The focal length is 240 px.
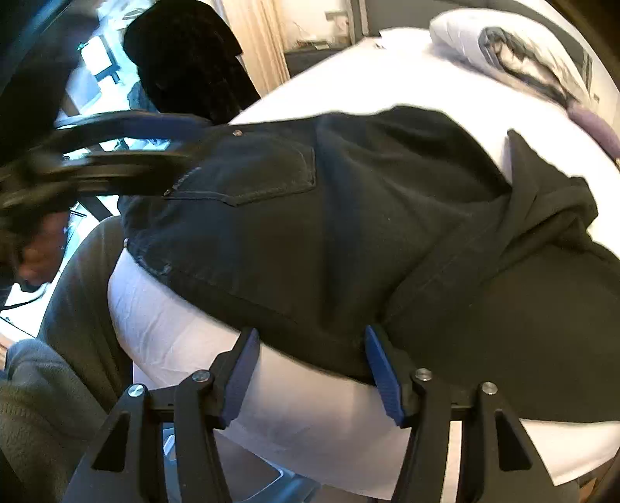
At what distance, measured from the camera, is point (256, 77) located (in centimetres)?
118.1

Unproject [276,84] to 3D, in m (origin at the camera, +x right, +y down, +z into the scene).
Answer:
(-0.241, -1.325, 1.316)

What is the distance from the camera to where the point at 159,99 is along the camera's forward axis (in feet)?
2.06

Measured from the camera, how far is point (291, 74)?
132.2 centimetres

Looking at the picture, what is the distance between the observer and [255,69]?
44.54 inches

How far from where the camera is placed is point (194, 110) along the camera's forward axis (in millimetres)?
739

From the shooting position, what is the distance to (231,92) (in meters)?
0.81

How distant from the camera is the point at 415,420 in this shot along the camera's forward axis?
5.8cm

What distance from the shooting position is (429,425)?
2.00 inches

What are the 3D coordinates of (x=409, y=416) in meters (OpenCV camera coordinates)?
(0.031, 0.046, 0.059)

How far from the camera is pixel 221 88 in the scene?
757mm
